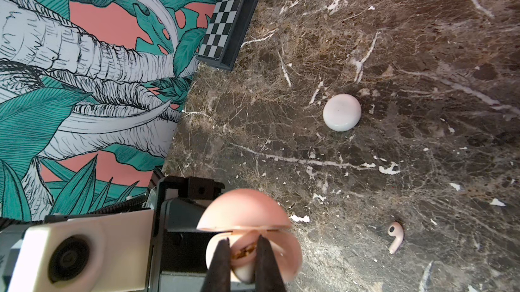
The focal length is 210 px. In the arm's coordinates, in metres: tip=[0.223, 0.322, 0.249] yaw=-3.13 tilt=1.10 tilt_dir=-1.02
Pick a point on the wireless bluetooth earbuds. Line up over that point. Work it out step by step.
Wireless bluetooth earbuds: at (243, 272)
Spot straight below the gripper: (380, 233)
Gap right in the image ≈ -0.002 m
Gap up in the image ≈ -0.009 m
Image right, in the arm's axes = (cos(yaw), sin(yaw)) = (cos(-3.13), sin(-3.13)) = (-1.000, -0.012)
Image up, in the arm's axes = (-sin(yaw), cos(yaw)) = (0.012, -1.000)
Move = gap right * image right + gap up * image up = -0.002 * (-1.000, -0.012) + (-0.009) * (0.012, -1.000) = (0.002, 0.009) m
Target = tip + move = (0.223, 0.322) + (0.002, 0.009) = (0.225, 0.331) m
Distance to move = sqrt(0.002^2 + 0.009^2) = 0.009 m
Already lined up (within 0.02 m)? 0.009 < 0.02, so yes
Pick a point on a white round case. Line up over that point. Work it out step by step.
White round case: at (341, 111)
Spot straight below the gripper: (380, 233)
Gap right in the image ≈ -0.006 m
Gap up in the image ≈ 0.143 m
Image right, in the arm's axes = (cos(yaw), sin(yaw)) = (cos(-3.13), sin(-3.13)) = (-1.000, -0.012)
Image up, in the arm's axes = (-sin(yaw), cos(yaw)) = (0.012, -1.000)
Move = gap right * image right + gap up * image up = -0.006 * (-1.000, -0.012) + 0.143 * (0.012, -1.000) = (0.008, -0.143) m
Target = tip + move = (0.223, 0.322) + (0.008, -0.143) = (0.231, 0.179) m
Distance to move = sqrt(0.008^2 + (-0.143)^2) = 0.143 m
Already lined up (within 0.02 m)? 0.143 >= 0.02, so no
